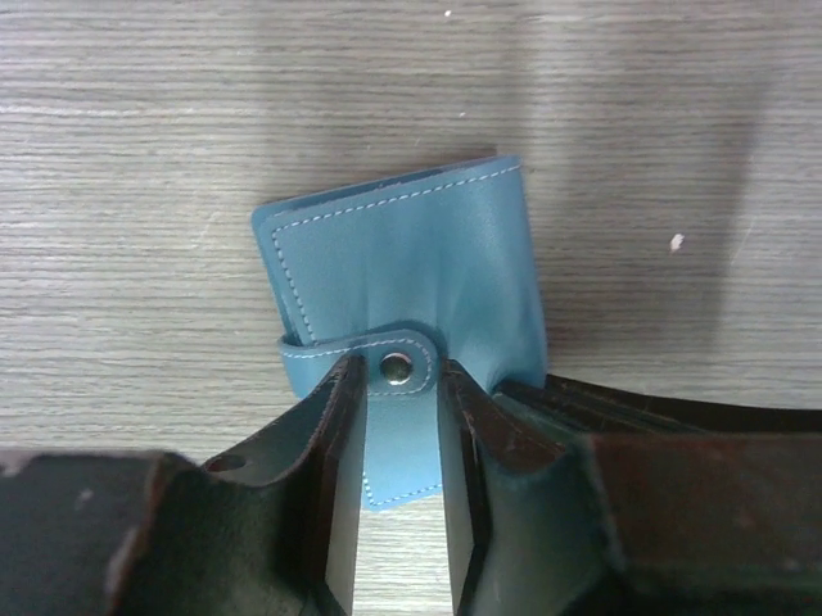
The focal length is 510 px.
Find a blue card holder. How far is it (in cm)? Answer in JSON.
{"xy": [406, 272], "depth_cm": 13.7}
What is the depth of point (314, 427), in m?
0.091
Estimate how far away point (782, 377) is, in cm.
17.3
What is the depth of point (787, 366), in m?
0.172
